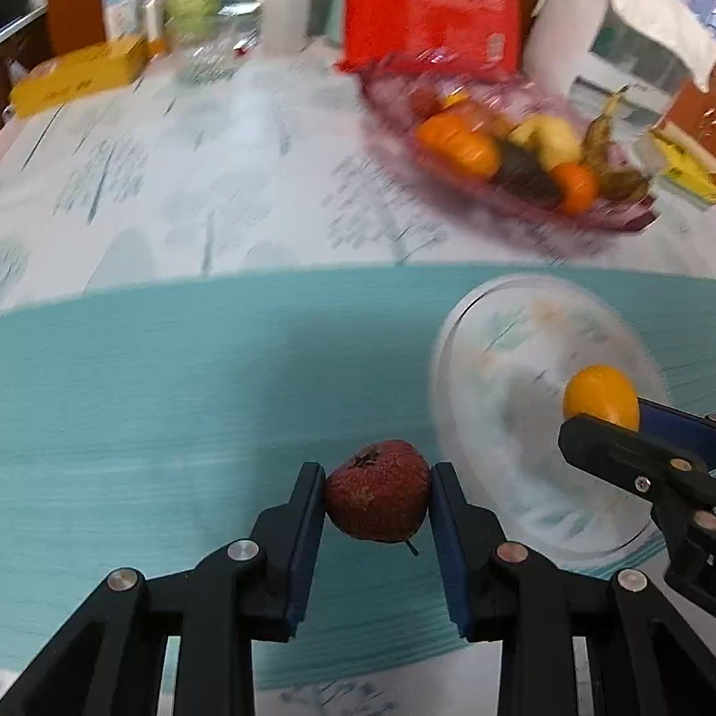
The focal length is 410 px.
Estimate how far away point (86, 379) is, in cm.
18.8
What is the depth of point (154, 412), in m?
0.188
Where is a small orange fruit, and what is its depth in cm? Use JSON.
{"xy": [601, 392], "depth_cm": 12.7}
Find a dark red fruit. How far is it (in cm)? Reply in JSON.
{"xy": [378, 493], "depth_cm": 10.6}
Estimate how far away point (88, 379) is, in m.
0.188
